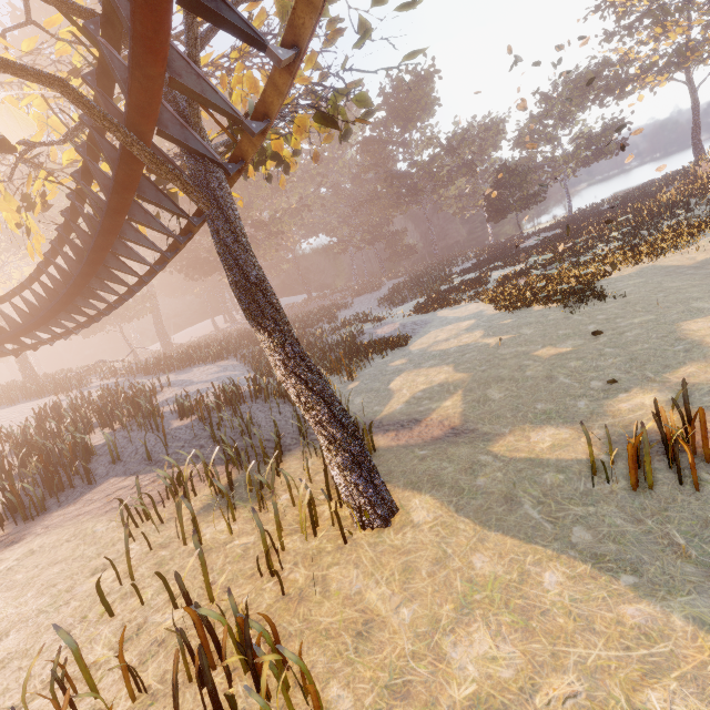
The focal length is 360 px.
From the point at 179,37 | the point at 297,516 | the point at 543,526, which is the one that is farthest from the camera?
the point at 179,37

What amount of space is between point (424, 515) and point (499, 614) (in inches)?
81.3

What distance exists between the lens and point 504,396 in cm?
985

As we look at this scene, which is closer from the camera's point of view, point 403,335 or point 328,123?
point 328,123

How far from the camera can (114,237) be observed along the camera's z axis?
7.34m

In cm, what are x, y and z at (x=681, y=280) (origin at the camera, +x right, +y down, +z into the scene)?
(1250, -286, 1358)

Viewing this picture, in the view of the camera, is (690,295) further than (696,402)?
Yes

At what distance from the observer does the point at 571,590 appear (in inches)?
173

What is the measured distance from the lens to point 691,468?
519cm

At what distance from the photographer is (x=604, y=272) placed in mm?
16750

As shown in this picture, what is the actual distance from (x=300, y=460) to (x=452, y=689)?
599cm

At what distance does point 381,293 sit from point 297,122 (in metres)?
42.1

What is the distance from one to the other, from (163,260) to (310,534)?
7321 millimetres

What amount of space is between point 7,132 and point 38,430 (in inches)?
646

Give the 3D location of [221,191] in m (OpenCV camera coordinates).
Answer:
(-1.97, -2.41, 5.22)

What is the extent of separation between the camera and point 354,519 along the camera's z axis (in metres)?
6.24

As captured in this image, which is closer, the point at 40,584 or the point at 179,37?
the point at 40,584

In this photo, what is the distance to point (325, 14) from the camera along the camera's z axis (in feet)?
27.0

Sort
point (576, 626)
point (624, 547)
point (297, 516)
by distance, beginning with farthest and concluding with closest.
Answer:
point (297, 516)
point (624, 547)
point (576, 626)

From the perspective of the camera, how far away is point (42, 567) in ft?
21.8

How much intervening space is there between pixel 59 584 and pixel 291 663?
4.80 metres

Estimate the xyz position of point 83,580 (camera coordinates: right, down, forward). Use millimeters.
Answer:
(-4695, 3908, 6145)

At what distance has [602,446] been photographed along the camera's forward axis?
22.4 feet
